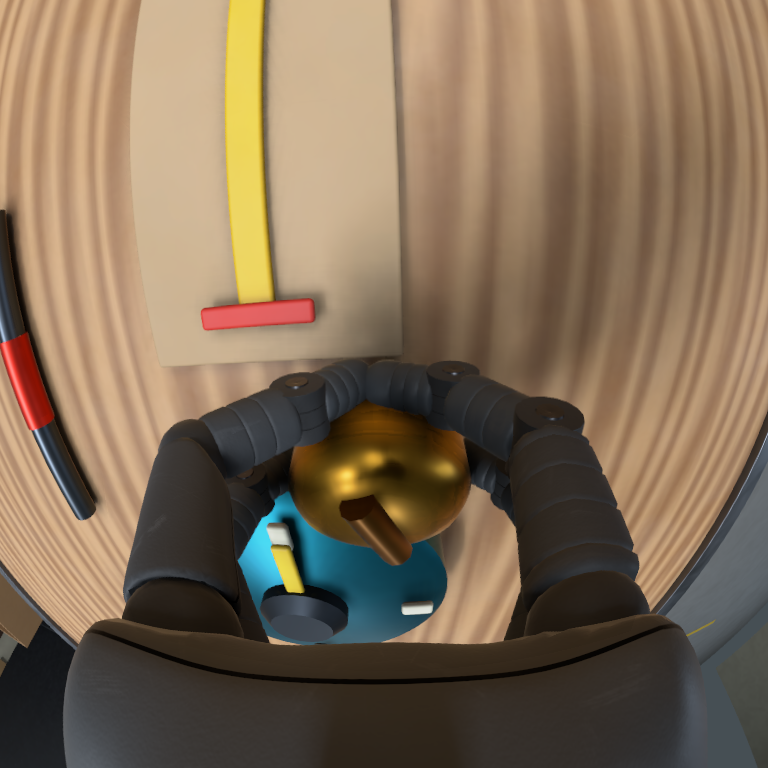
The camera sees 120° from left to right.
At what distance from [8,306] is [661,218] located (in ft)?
1.197

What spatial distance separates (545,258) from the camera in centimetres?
14.5

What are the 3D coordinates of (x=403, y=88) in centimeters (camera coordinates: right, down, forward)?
(0.8, -12.0, 11.5)

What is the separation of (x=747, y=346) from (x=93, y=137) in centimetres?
40.9

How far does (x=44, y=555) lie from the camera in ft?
0.858

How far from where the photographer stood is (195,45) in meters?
0.093

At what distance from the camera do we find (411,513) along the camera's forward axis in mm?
112

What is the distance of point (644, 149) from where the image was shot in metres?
0.119

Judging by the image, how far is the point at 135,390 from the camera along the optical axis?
17.1 cm

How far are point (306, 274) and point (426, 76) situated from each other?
10.0cm

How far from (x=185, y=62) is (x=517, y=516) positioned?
0.200m

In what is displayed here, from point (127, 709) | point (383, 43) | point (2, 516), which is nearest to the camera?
point (127, 709)

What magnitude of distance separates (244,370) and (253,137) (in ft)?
0.345

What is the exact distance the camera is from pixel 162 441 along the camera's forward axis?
7.6cm

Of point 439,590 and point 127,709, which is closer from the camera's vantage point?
point 127,709

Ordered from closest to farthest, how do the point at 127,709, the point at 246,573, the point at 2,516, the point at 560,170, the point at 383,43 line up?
the point at 127,709 → the point at 383,43 → the point at 560,170 → the point at 246,573 → the point at 2,516

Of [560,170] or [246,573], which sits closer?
[560,170]

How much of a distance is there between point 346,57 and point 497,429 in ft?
0.479

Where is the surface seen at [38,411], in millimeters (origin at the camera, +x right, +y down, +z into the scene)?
(-220, 18, 159)

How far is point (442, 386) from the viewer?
0.331 ft

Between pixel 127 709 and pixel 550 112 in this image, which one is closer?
pixel 127 709

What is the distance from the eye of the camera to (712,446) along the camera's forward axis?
0.637 ft

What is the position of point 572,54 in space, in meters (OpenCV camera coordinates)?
(0.086, -0.150, 0.101)
